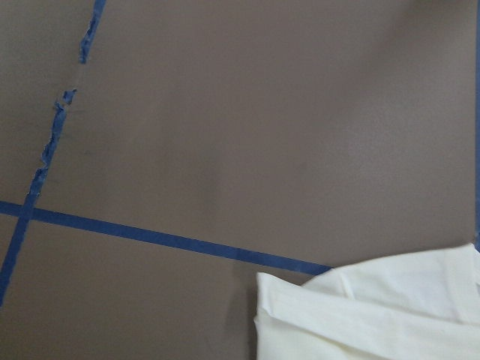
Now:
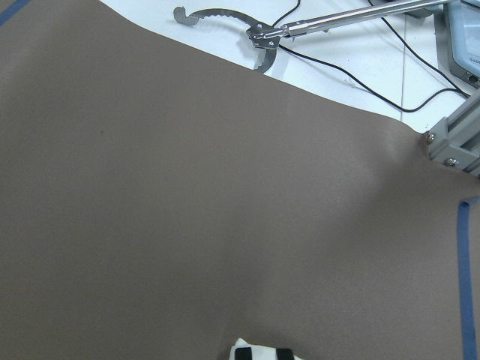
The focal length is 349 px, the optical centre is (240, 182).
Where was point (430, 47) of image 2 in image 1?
out of view
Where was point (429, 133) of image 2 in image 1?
out of view
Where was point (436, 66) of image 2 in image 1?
out of view
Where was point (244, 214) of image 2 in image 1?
[334, 13]
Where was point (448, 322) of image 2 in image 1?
[468, 63]
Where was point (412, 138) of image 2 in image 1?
out of view
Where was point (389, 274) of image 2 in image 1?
[430, 39]
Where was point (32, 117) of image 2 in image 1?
out of view
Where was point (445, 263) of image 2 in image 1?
[467, 30]
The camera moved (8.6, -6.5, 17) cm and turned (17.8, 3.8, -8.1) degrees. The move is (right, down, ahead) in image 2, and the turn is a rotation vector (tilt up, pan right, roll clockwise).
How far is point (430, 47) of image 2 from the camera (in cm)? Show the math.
Same point in image 1: out of view, so can't triangulate
Depth: about 57.8 cm
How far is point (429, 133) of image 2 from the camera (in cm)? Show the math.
Same point in image 1: out of view, so can't triangulate
Depth: about 29.8 cm
